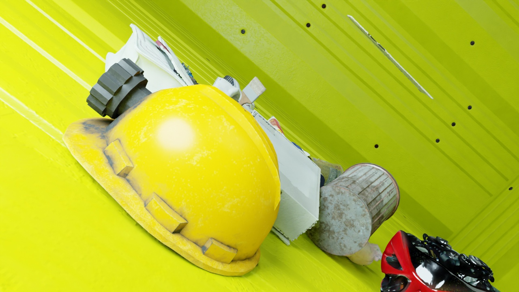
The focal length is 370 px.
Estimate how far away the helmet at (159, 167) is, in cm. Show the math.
Edges: (90, 91), (275, 220)
True size ≈ 25.1 cm
Size in the image = √((275 − 90)² + (220 − 91)²) = 226 px
Distance = focal length × true size ÷ size in the image = 370 × 25.1 ÷ 226 = 41.1 cm
